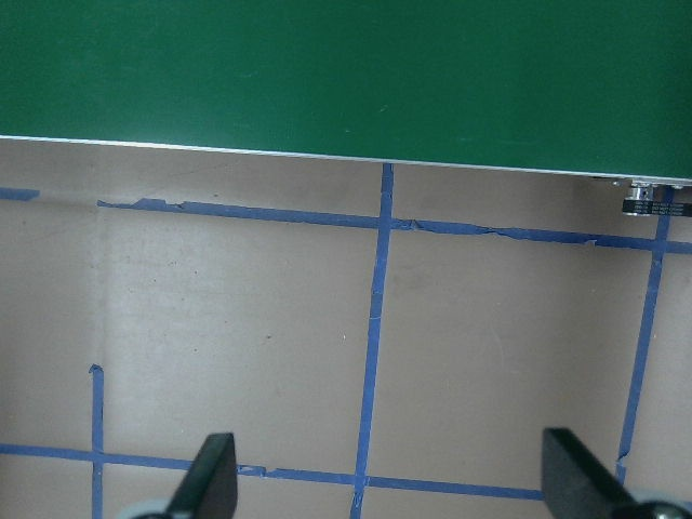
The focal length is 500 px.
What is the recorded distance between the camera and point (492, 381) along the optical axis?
462 mm

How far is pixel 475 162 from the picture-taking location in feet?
1.166

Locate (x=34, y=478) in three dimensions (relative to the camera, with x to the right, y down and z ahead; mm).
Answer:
(-306, 213, 486)

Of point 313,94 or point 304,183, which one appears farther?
point 304,183

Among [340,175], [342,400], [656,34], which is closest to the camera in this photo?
[656,34]

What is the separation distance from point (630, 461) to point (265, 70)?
1.548 ft

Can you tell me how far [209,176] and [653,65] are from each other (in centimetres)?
35.1

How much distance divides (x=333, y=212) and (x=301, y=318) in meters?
0.101

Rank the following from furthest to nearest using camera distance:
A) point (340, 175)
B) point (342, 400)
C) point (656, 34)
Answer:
point (342, 400)
point (340, 175)
point (656, 34)

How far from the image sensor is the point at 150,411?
473 millimetres

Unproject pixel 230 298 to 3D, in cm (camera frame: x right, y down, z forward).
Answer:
(-10.6, 3.6, 45.5)

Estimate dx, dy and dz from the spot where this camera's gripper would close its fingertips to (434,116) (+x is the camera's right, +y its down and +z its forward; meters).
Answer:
(0.049, -0.158, 0.194)

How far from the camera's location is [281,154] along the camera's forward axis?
1.177 ft

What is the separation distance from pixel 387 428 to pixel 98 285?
29.5cm

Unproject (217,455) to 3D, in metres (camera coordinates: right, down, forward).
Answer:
(-0.034, 0.051, 0.130)

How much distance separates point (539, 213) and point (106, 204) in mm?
379

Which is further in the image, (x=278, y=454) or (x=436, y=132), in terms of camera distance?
(x=278, y=454)

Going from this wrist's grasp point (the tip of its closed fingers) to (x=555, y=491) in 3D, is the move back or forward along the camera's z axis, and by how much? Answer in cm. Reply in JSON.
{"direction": "back", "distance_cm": 2.5}

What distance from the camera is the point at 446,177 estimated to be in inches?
17.09

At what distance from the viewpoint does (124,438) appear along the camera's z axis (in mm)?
478

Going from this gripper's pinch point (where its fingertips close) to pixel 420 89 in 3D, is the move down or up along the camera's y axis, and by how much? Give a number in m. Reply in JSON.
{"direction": "up", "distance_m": 0.177}

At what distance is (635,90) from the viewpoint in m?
0.349

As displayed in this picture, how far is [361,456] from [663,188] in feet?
1.146

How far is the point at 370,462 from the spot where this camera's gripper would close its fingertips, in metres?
0.344

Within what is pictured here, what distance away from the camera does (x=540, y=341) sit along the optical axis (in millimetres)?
455

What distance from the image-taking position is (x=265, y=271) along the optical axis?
0.450 meters
